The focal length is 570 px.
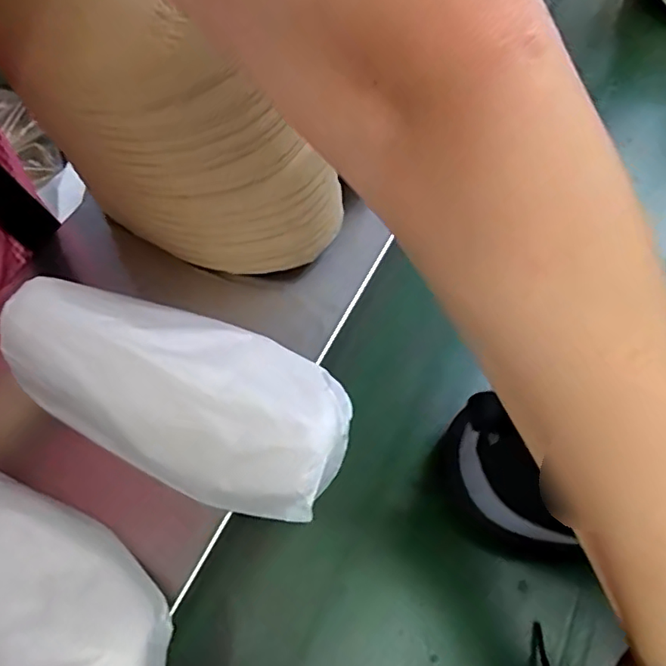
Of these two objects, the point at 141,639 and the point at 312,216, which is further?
the point at 312,216

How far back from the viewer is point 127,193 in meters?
0.380

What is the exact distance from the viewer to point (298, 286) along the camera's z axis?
16.48 inches

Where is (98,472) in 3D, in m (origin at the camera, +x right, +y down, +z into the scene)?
(-0.177, 0.105, 0.433)

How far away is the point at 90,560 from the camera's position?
0.935 feet

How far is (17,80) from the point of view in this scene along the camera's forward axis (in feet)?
1.130

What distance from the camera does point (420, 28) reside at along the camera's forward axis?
139mm

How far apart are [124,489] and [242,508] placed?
15.8 centimetres

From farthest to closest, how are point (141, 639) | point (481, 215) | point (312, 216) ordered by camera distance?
point (312, 216), point (141, 639), point (481, 215)

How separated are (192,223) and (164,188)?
0.099 feet

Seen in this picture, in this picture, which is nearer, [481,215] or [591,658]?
[481,215]

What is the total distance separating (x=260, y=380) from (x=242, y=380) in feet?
0.035

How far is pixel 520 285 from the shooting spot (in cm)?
15.4

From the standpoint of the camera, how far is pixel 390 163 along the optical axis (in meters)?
0.165

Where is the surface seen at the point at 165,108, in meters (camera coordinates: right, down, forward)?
(-0.090, -0.121, 0.306)

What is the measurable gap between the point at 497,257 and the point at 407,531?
25.8cm

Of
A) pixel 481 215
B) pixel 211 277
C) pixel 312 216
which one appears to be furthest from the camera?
pixel 211 277

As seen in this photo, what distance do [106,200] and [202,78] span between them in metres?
0.158

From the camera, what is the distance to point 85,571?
0.919ft

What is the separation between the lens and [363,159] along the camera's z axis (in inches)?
6.72

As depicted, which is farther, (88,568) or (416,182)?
(88,568)

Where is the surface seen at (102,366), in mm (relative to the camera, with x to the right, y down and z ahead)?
(-122, 18, 303)

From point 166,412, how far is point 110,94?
17.6 centimetres
